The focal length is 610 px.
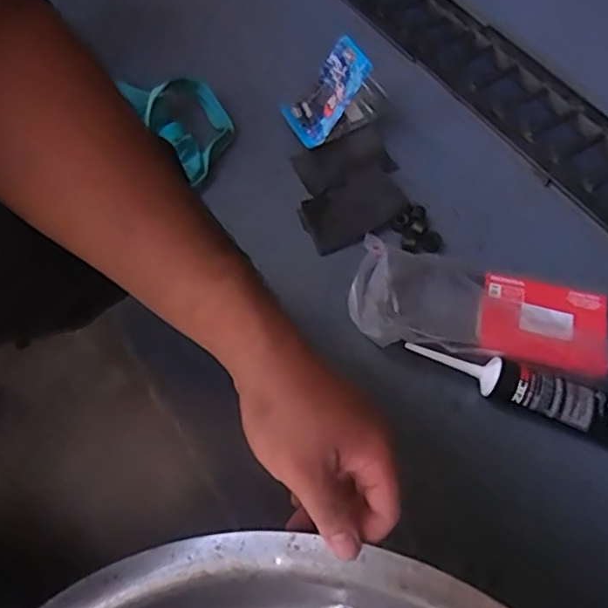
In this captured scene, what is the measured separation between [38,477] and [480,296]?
1.522 feet

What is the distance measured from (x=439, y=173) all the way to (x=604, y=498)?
1.281 ft

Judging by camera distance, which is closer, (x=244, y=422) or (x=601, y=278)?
(x=244, y=422)

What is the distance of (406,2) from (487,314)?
56.0 cm

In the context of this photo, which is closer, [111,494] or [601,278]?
[111,494]

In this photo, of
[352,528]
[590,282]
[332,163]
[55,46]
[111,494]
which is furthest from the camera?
[332,163]

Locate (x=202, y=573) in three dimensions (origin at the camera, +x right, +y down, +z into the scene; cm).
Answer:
(-6.1, 16.1, 36.6)

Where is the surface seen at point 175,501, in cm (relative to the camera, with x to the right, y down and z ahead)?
(-11.9, 18.3, 56.5)

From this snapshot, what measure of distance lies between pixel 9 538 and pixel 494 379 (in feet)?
1.55

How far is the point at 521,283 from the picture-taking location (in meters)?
0.64

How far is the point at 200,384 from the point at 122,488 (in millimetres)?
121

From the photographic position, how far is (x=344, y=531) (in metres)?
0.34

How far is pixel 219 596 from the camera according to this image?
442 mm

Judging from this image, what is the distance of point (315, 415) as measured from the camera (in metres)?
0.33

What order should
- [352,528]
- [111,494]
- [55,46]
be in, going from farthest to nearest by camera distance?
[111,494], [352,528], [55,46]

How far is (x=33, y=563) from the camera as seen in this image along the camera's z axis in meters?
0.54

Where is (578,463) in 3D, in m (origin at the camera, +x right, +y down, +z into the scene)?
(0.256, 0.149, 0.582)

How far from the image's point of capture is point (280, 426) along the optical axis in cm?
33.1

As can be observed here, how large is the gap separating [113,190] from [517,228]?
0.51 meters

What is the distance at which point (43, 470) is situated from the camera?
0.57m

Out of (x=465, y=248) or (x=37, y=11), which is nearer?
(x=37, y=11)

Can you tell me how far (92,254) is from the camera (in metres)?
0.34

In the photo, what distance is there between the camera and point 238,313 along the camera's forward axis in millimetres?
335
